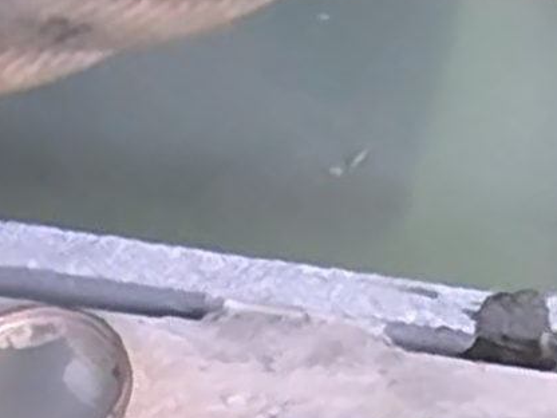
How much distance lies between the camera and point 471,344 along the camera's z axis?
567mm

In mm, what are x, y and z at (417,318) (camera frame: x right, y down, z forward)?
(72, 58, 562)

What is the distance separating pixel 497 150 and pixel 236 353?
1026mm

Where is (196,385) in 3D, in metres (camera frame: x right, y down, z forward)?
(-0.042, 0.089, 0.525)

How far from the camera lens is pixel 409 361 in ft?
1.79

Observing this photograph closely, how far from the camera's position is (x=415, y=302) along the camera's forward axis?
562mm

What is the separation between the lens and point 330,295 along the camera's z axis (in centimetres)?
56.2

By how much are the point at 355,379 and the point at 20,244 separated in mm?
193

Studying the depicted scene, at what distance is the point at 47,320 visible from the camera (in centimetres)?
54.1

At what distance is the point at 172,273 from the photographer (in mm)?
564

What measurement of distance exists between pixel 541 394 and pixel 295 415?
0.410 ft

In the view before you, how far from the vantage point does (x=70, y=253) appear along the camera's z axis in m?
0.56

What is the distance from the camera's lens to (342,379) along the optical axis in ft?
1.75

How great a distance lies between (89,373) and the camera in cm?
52.3

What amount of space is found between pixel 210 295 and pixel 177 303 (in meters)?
0.02

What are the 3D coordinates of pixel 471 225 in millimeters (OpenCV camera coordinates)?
(271, 25, 1532)
